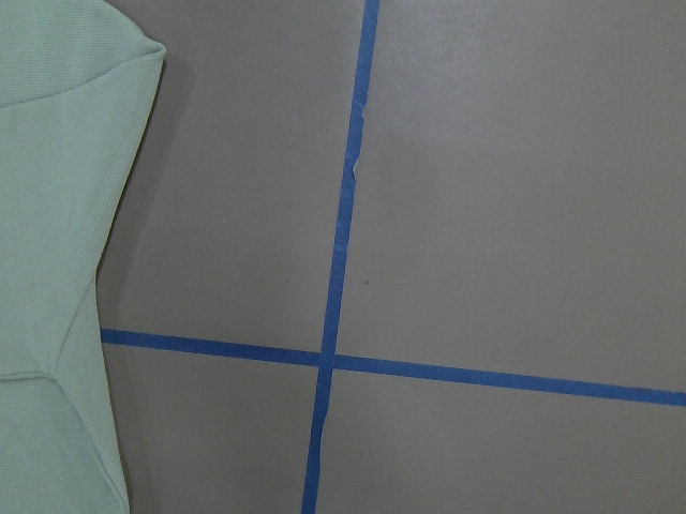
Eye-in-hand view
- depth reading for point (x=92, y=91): 33.9 cm
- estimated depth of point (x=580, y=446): 34.4 cm
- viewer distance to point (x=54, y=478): 33.5 cm
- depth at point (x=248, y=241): 34.2 cm
